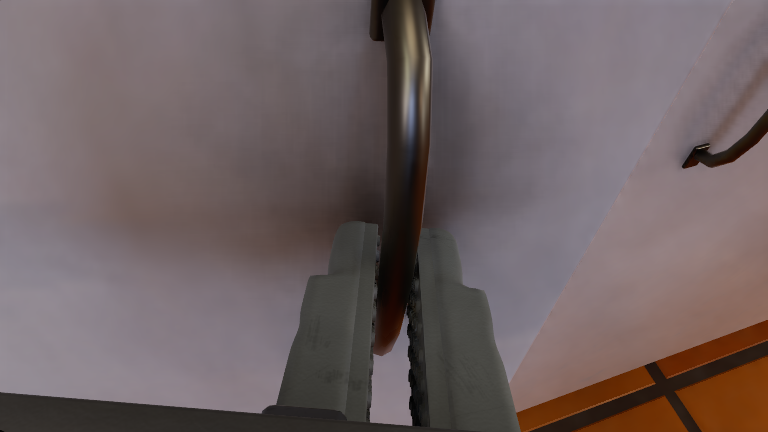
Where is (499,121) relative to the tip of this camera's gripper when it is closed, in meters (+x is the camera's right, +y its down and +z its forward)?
(0.025, -0.033, -0.018)

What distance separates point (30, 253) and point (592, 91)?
14.6 cm

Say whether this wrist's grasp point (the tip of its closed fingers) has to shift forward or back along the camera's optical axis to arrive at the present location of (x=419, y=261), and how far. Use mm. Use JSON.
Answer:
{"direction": "back", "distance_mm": 21}

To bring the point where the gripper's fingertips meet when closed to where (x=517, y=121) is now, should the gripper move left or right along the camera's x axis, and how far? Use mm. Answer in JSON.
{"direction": "right", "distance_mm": 29}

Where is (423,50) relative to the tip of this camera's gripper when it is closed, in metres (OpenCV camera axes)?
(0.004, -0.040, -0.054)

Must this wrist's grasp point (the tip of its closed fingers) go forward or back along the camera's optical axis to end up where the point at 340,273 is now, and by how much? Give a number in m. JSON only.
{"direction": "back", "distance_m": 0.031}

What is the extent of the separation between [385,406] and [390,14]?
0.21 meters

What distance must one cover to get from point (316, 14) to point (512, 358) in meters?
0.19

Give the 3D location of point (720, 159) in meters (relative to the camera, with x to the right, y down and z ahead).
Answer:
(0.206, -0.035, 0.380)

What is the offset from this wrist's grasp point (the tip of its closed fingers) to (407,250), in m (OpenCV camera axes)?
(0.003, -0.004, -0.032)

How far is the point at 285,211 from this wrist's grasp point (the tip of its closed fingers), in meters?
0.03

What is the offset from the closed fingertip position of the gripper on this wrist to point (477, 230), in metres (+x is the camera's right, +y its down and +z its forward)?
(0.025, -0.007, 0.018)

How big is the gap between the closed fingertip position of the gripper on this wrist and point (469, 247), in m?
0.03

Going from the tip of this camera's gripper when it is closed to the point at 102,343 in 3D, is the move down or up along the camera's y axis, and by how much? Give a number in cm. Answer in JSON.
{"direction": "down", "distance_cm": 3.1}

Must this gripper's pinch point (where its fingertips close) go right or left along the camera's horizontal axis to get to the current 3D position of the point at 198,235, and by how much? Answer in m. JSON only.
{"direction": "left", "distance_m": 0.052}

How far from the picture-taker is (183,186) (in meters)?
0.15

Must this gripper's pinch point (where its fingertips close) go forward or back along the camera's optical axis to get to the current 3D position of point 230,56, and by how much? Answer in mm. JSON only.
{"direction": "back", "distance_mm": 42}

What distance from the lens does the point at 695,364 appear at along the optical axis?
975mm

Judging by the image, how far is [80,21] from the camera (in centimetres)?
11.1

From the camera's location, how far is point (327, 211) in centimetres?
16.4
